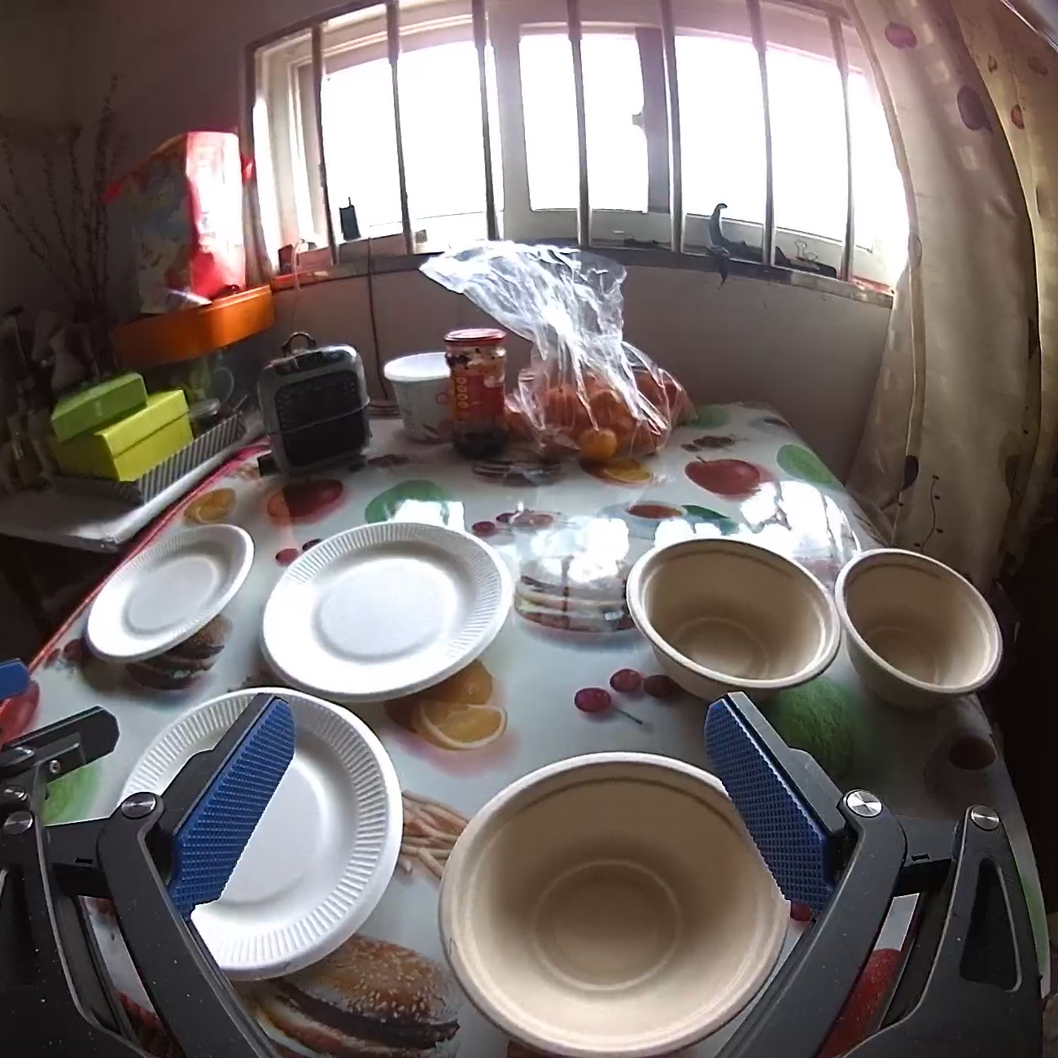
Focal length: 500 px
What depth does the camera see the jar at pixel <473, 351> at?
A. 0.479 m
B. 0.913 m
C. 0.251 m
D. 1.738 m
A
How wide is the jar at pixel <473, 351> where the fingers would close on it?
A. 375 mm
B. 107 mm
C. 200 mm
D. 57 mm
D
